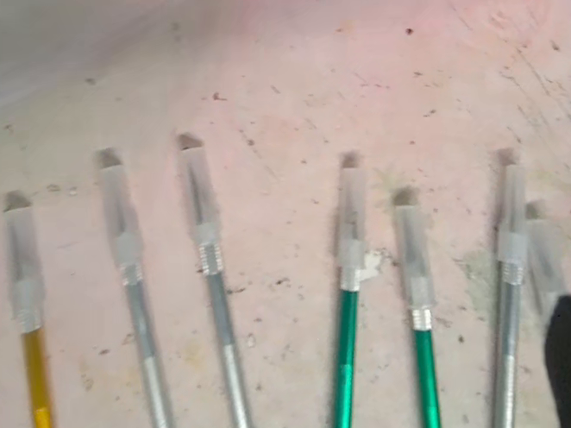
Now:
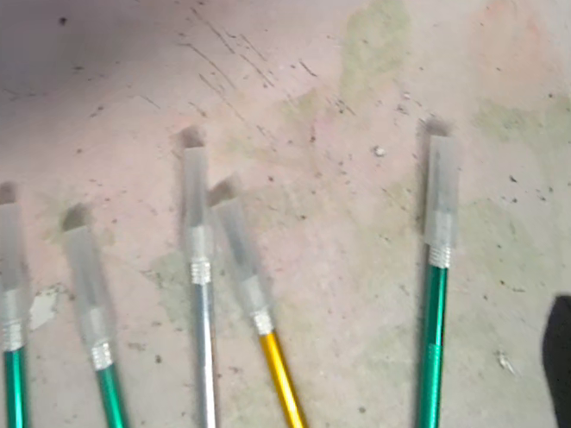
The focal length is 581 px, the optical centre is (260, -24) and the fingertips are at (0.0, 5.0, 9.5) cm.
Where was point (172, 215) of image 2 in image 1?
[485, 218]
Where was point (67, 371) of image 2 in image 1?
[383, 325]
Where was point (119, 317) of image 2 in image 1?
[434, 292]
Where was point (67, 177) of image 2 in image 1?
[400, 162]
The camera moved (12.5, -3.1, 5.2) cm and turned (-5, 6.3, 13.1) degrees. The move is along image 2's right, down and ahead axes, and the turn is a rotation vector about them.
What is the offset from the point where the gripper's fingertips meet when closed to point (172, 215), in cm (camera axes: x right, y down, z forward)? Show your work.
In image 1: (485, 218)
Lens distortion: small
Without the rotation = (485, 218) rotated by (5, -6.3, -13.1) degrees = (449, 107)
Shift in x = 449 - 172 = 277 px
Pixels from centre = 449 - 260 = 189 px
Depth = (focal length * move right - pixels from centre * move ahead) / shift = (581 * 12.5 - 189 * 5.2) / 277 = (7262.5 - 982.8) / 277 = 6279.7 / 277 = 22.7 cm
Right of the camera: about -3.4 cm
Down from the camera: about 8.7 cm
From the fingertips = (right, down, depth) - fingertips = (-3.4, 8.7, 22.7) - (0.0, 5.0, 9.5) = (-3.4, 3.7, 13.2) cm
Between the fingers? no
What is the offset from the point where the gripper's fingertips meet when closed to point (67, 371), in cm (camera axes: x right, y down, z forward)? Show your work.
In image 1: (383, 325)
Lens distortion: small
Without the rotation = (383, 325) rotated by (5, -6.3, -13.1) degrees = (379, 226)
Shift in x = 379 - 67 = 312 px
Pixels from centre = 379 - 260 = 119 px
Depth = (focal length * move right - pixels from centre * move ahead) / shift = (581 * 12.5 - 119 * 5.2) / 312 = (7262.5 - 618.8) / 312 = 6643.7 / 312 = 21.3 cm
Right of the camera: about -7.0 cm
Down from the camera: about 13.5 cm
From the fingertips = (right, down, depth) - fingertips = (-7.0, 13.5, 21.3) - (0.0, 5.0, 9.5) = (-7.0, 8.5, 11.8) cm
Between the fingers? no
